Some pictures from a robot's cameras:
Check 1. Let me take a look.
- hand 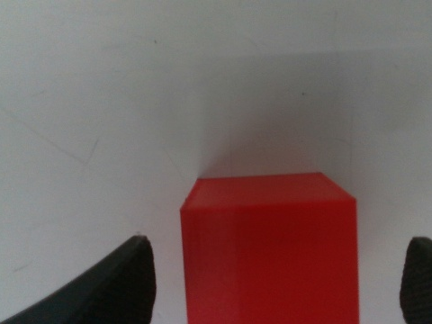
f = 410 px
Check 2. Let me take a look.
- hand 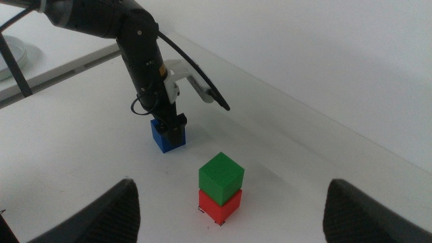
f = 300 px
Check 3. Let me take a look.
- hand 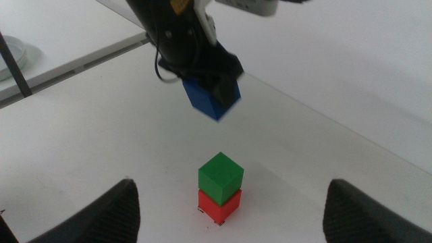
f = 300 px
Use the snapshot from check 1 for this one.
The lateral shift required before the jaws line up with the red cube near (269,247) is 0.3cm left.
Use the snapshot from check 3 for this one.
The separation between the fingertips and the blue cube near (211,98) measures 24.0cm.
